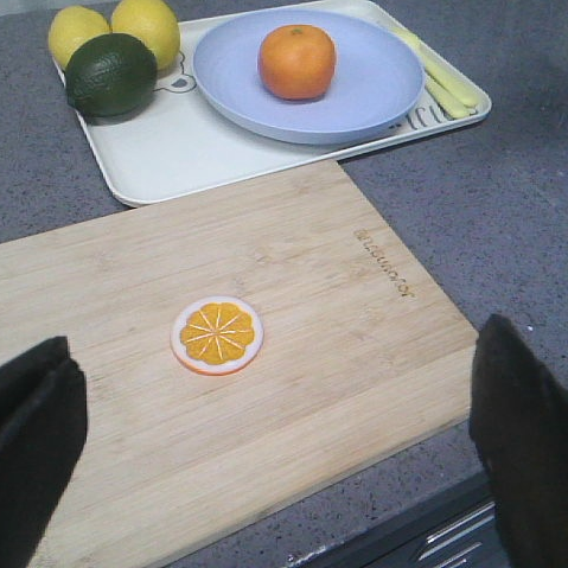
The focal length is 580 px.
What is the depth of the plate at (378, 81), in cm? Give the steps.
Real size: about 21.9 cm
Edge pixels: (194, 66), (423, 87)
Size in pixels = sqrt((423 - 194)^2 + (87 - 66)^2) = 230 px
Distance from the camera = focal length * real size / size in pixels = 580 * 21.9 / 230 = 55.2 cm
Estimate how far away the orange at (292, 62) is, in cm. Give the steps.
Real size: about 7.2 cm
Edge pixels: (257, 62), (334, 62)
Size in pixels = 334 - 257 = 77 px
Distance from the camera = focal length * real size / size in pixels = 580 * 7.2 / 77 = 54.2 cm
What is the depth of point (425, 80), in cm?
56.0
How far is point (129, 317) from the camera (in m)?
0.37
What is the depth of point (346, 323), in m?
0.38
